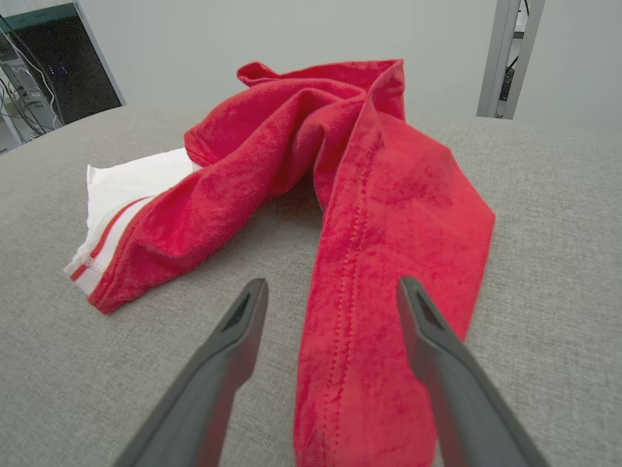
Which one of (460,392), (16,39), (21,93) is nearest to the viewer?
(460,392)

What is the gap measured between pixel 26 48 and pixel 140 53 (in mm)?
846

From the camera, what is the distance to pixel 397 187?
0.14 metres

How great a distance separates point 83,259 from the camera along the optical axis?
0.17 meters

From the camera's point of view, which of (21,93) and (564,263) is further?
(21,93)

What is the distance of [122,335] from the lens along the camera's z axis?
0.17 metres

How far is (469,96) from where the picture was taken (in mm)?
587

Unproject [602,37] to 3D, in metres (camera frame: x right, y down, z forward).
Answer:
(0.435, -0.294, 0.456)

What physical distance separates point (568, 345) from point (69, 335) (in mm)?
248

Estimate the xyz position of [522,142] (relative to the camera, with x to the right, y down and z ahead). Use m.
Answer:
(0.183, -0.079, 0.272)

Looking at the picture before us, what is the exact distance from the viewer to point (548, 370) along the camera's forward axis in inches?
4.67

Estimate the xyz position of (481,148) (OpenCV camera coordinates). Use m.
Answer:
(0.143, -0.072, 0.266)

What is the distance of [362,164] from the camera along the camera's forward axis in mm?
131

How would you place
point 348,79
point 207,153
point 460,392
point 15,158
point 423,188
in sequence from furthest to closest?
point 15,158, point 207,153, point 348,79, point 423,188, point 460,392

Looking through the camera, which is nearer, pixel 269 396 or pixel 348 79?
pixel 269 396

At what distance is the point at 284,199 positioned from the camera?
0.23m

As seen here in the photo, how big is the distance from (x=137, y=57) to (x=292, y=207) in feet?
2.94

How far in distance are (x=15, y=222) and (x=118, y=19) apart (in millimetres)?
785

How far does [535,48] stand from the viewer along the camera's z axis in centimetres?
50.7

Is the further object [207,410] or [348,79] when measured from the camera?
[348,79]

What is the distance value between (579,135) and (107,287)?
38.9 centimetres

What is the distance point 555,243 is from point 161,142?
1.203 feet

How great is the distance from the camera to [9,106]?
146.3 centimetres
